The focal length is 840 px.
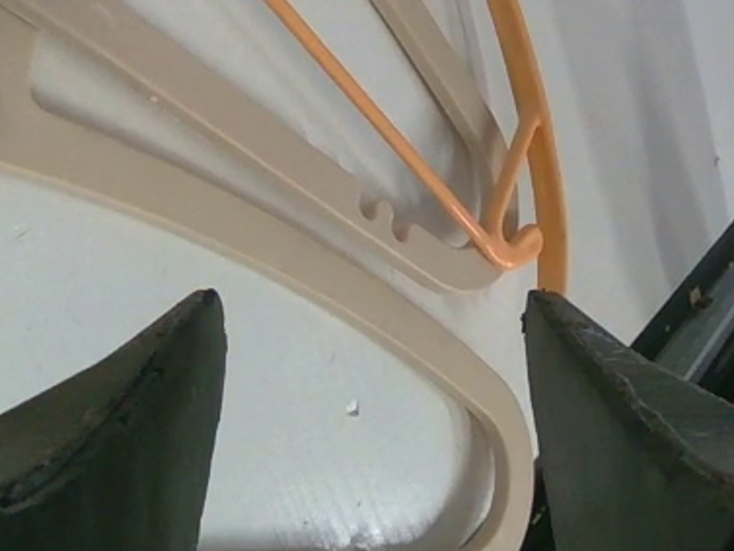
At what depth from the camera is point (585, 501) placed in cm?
10.8

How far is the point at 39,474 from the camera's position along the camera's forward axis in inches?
2.93

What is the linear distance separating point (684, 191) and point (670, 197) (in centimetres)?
2.0

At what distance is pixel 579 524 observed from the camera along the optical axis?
4.38 inches

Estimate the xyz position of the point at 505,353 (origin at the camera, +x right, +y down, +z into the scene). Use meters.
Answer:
(0.052, 0.029, 0.319)

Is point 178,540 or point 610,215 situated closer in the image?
point 178,540

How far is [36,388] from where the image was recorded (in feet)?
0.621

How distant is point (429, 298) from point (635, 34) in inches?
8.35

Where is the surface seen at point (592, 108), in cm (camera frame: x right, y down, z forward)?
(10.4, -7.7, 37.7)

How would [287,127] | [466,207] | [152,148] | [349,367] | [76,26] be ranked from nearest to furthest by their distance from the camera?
[76,26] < [152,148] < [287,127] < [349,367] < [466,207]

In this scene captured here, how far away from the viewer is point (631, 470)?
8.7 cm

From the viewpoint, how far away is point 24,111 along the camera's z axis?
18.0 cm

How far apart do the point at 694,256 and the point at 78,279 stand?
35.9 centimetres

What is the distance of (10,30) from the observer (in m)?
0.179

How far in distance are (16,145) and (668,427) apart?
0.147 m

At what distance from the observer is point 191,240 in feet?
0.714

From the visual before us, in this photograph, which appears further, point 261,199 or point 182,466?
point 261,199

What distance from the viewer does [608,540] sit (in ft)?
0.319

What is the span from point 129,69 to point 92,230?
0.039 m

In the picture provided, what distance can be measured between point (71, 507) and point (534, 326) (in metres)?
0.082

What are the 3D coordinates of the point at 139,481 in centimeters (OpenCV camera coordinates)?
(-2.6, 2.3, 9.7)

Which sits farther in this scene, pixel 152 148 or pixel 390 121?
pixel 390 121

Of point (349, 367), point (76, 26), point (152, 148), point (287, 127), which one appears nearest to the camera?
point (76, 26)
